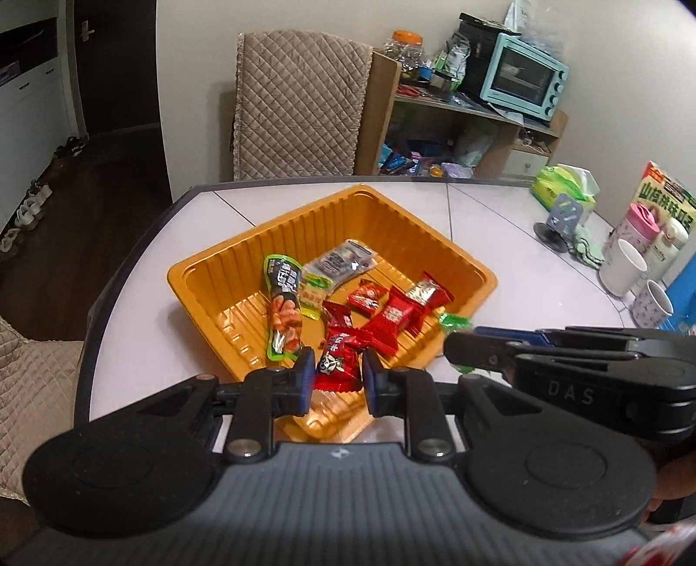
Depth comparison of the orange tray at column 461, row 261 and the red candy at column 337, row 364: the farther is the orange tray.
The depth at the surface at column 148, row 48 is 1.70 m.
In camera coordinates, the surface at column 487, row 387 has a depth of 0.09 m.
Along the camera's viewing axis, the surface at column 389, row 317 is 0.32 m out.
With the surface at column 345, row 230 set to zero depth, the surface at column 159, row 48 sits at 0.40 m.
The depth of the surface at column 107, row 240 is 1.32 m.
The distance between the lens and the surface at column 335, row 433 is 0.20 m.
